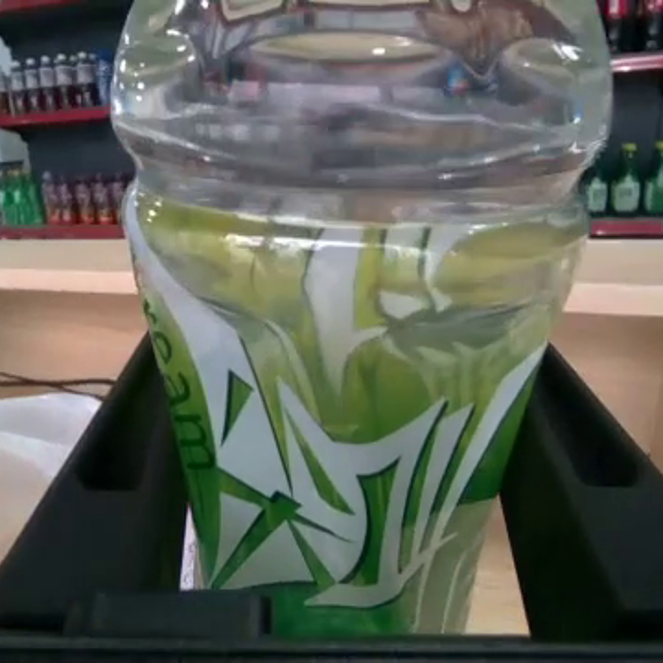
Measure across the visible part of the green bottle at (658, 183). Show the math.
Actual size: about 19.7 cm
Edges: (658, 142), (658, 214)
Apparent size = 214 - 142 = 72 px
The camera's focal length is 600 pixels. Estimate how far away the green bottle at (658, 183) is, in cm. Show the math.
Distance = focal length * actual size / apparent size = 600 * 19.7 / 72 = 164.2 cm
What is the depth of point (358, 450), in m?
0.079
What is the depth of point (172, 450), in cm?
9.0
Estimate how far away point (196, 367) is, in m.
0.080
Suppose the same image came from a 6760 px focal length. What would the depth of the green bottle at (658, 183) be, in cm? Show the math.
Distance = focal length * actual size / apparent size = 6760 * 19.7 / 72 = 1849.6 cm
